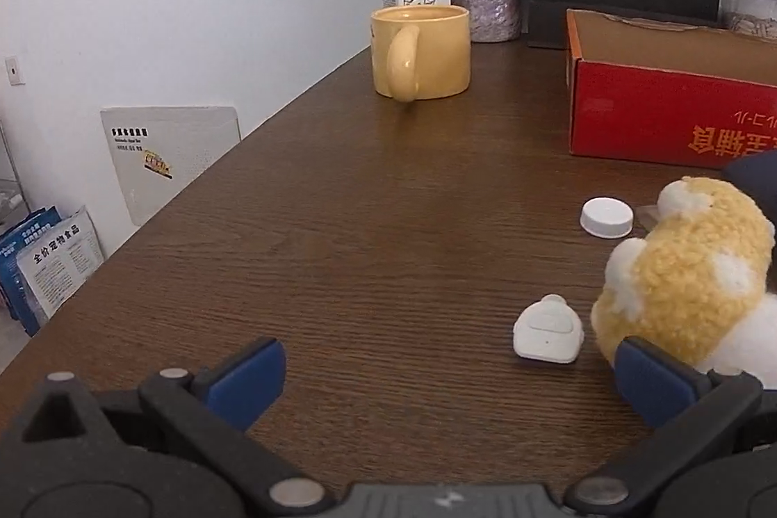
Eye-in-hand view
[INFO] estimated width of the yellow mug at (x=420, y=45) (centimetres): 9.2
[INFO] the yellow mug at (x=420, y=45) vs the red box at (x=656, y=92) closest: red box
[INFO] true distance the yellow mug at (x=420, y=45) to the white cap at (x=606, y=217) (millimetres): 251
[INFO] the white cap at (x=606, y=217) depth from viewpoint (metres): 0.277
